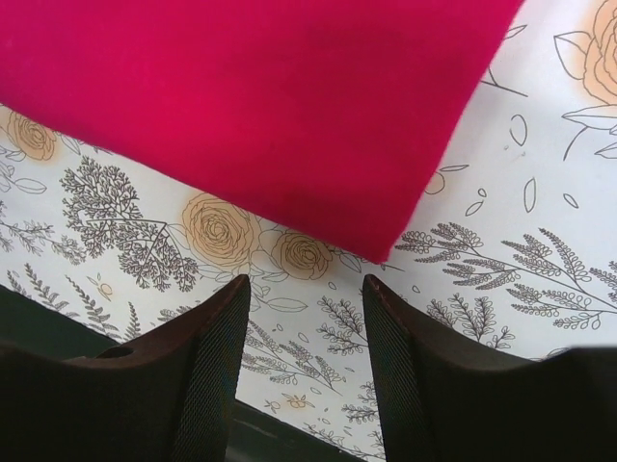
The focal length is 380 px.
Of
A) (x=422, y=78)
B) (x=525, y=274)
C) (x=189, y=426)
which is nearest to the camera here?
(x=189, y=426)

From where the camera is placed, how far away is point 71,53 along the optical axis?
0.514 ft

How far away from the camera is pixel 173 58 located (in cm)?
14.6

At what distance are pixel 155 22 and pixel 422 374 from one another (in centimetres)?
15.2

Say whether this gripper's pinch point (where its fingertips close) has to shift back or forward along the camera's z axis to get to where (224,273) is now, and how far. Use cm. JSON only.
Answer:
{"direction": "forward", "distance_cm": 4.1}

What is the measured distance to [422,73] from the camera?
0.415ft

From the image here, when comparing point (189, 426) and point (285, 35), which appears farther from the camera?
point (285, 35)

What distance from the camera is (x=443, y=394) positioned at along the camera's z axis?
0.189ft

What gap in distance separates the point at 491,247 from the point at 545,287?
27 mm

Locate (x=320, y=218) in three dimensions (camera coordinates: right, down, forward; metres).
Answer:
(0.005, -0.007, 0.160)

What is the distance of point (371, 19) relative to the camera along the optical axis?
0.122 m

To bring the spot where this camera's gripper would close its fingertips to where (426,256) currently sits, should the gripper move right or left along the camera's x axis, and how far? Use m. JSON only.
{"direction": "right", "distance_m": 0.051}

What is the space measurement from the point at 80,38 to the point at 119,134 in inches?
1.55

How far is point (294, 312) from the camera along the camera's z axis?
0.619 feet

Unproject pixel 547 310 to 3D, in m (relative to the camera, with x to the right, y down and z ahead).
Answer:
(0.098, 0.031, 0.154)

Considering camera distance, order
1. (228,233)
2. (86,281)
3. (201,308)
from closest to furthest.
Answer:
(201,308), (228,233), (86,281)

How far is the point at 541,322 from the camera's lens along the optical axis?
15.7 cm

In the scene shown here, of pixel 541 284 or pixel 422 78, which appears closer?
pixel 422 78

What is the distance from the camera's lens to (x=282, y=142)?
148 millimetres

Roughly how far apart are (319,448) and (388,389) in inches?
6.29

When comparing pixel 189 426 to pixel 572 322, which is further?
pixel 572 322

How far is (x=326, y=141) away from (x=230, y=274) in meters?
0.085

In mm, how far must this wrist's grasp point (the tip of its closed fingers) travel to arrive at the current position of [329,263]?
26

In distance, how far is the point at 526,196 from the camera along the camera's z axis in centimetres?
13.8

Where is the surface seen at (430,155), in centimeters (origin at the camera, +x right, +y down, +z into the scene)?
(4.5, -2.9, 13.9)

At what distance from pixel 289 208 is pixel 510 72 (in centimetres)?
9.3

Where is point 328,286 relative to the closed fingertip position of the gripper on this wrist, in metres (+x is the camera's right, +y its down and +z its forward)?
(0.010, 0.005, 0.028)
